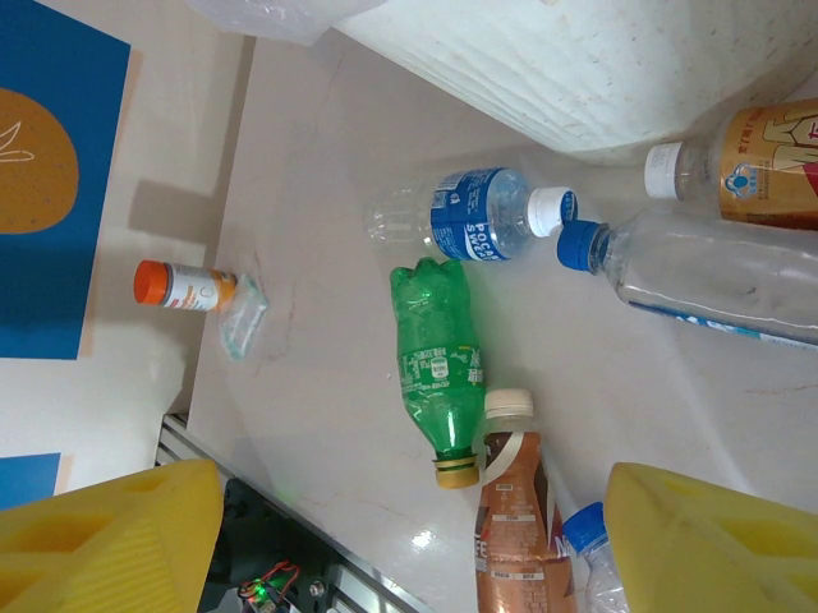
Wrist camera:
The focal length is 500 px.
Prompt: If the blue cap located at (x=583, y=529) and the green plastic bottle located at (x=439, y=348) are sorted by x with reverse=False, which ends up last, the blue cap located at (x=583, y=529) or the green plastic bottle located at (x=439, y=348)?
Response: The blue cap.

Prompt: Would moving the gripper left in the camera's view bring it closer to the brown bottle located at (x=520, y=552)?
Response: No.

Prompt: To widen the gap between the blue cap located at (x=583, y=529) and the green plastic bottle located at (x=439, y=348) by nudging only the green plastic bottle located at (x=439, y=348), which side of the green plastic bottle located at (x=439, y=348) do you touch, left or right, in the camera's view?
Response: Right.

